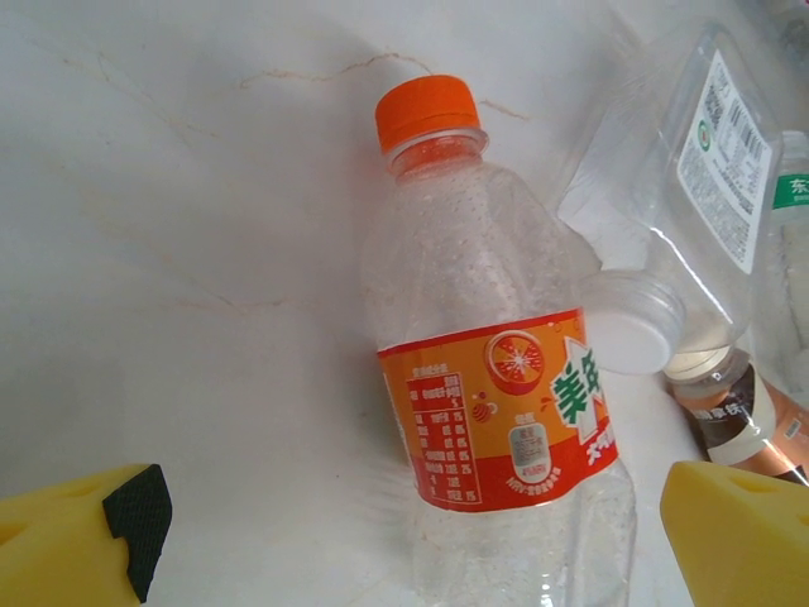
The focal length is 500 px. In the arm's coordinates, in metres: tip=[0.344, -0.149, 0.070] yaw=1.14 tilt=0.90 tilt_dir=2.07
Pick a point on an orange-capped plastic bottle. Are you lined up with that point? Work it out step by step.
Orange-capped plastic bottle: pixel (526, 506)
Going straight down, the gripper lands at: (298, 467)
Error right in the image ≈ 0.033 m
Error up in the image ≈ -0.007 m
Image right, in the arm's axes = (cos(yaw), sin(yaw)) = (cos(1.14), sin(1.14)) = (0.418, 0.909)
Image up, in the arm's axes = (-sin(yaw), cos(yaw)) = (-0.909, 0.418)
Move = error right * image right + error up * image up = 0.033 * (0.418, 0.909) + (-0.007) * (-0.909, 0.418) = (0.020, 0.027) m
New position = tip + move = (0.344, -0.149) + (0.020, 0.027) = (0.364, -0.122) m
Length of the move = sqrt(0.020^2 + 0.027^2) = 0.034 m
Lined up (within 0.02 m)? 0.034 >= 0.02, so no
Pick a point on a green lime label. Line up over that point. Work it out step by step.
Green lime label: pixel (790, 190)
Going straight down, the gripper lands at: (298, 467)
Error right in the image ≈ 0.268 m
Error up in the image ≈ 0.134 m
Image right, in the arm's axes = (cos(yaw), sin(yaw)) = (cos(1.14), sin(1.14)) = (0.418, 0.909)
Image up, in the arm's axes = (-sin(yaw), cos(yaw)) = (-0.909, 0.418)
Move = error right * image right + error up * image up = 0.268 * (0.418, 0.909) + 0.134 * (-0.909, 0.418) = (-0.010, 0.300) m
New position = tip + move = (0.344, -0.149) + (-0.010, 0.300) = (0.334, 0.151) m
Length of the move = sqrt((-0.010)^2 + 0.300^2) = 0.300 m
Lined up before moving (within 0.02 m)? 0.300 >= 0.02, so no
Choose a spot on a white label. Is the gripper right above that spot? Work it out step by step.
White label: pixel (723, 170)
Going straight down, the gripper lands at: (298, 467)
Error right in the image ≈ 0.164 m
Error up in the image ≈ 0.113 m
Image right, in the arm's axes = (cos(yaw), sin(yaw)) = (cos(1.14), sin(1.14)) = (0.418, 0.909)
Image up, in the arm's axes = (-sin(yaw), cos(yaw)) = (-0.909, 0.418)
Move = error right * image right + error up * image up = 0.164 * (0.418, 0.909) + 0.113 * (-0.909, 0.418) = (-0.034, 0.196) m
New position = tip + move = (0.344, -0.149) + (-0.034, 0.196) = (0.310, 0.047) m
Length of the move = sqrt((-0.034)^2 + 0.196^2) = 0.199 m
Lined up (within 0.02 m)? 0.199 >= 0.02, so no
